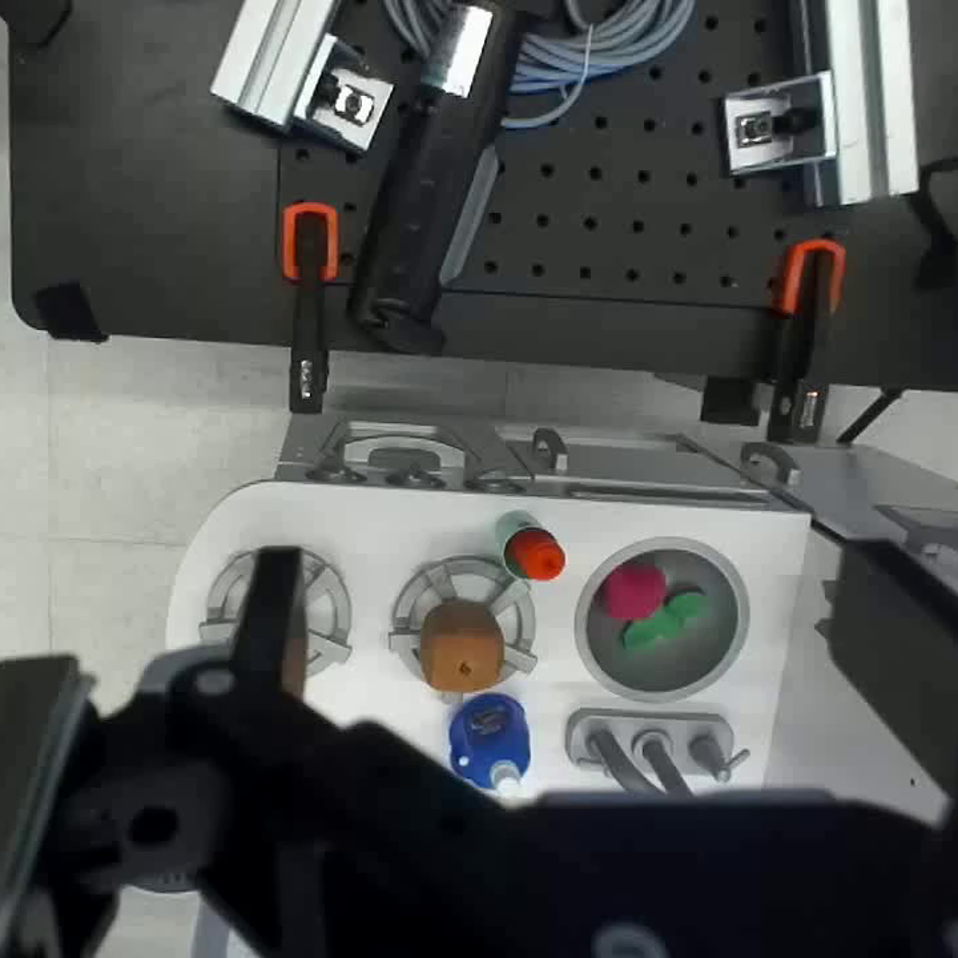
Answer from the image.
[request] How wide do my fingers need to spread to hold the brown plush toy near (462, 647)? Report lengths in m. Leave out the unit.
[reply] 0.075
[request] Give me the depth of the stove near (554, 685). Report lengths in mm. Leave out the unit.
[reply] 927
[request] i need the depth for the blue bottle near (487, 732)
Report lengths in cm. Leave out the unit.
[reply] 89.1
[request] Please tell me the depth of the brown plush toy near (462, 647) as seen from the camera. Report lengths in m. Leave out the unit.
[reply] 0.848
